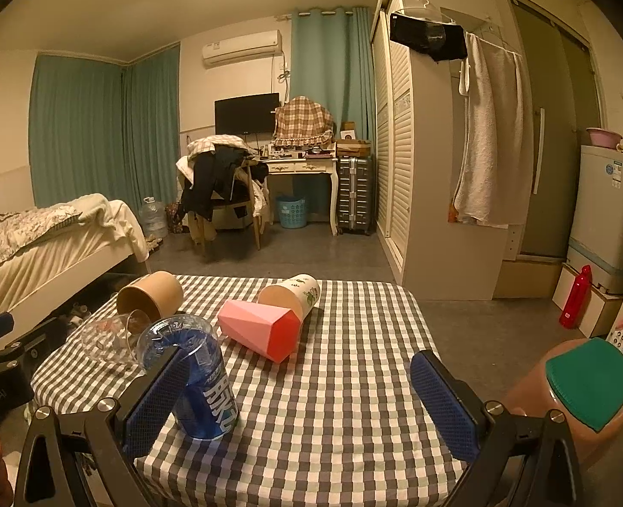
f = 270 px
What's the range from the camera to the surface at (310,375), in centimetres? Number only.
28.2
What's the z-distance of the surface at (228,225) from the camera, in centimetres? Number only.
249.1
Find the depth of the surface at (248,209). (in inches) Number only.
97.9
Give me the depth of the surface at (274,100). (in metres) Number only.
2.411
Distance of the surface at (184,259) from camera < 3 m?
Yes
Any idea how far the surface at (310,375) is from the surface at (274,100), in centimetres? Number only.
276.6
